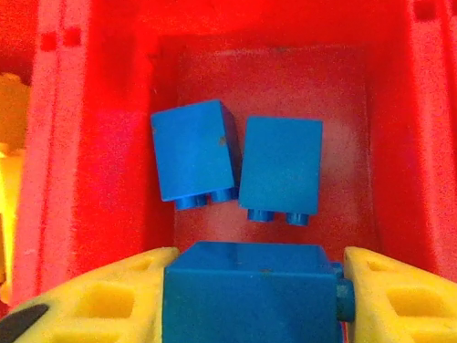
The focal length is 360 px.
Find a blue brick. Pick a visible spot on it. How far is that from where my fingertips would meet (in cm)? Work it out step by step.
Where the fingertips would meet: at (265, 267), depth ≈ 9.3 cm
Blue brick: at (251, 299), depth ≈ 7.3 cm
Forward = object depth - fingertip depth = 7.3 - 9.3 = -2.0 cm
Right of the fingertips ≈ -0.3 cm
Down from the fingertips ≈ -0.1 cm
Straight-line distance = sqrt(forward^2 + right^2 + down^2) = sqrt((-2.0)^2 + (-0.3)^2 + (-0.1)^2) = 2.0 cm
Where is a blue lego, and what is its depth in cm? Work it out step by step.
Position in the image: (198, 153)
Opposite edges: (189, 104), (205, 204)
Apparent size = sqrt((205 - 189)^2 + (204 - 104)^2) = 101 px
True size ≈ 4.3 cm
Distance from the camera = focal length * true size / apparent size = 360 * 4.3 / 101 = 15.3 cm
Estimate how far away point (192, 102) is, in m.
0.19
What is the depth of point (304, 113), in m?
0.18
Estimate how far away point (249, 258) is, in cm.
8.4
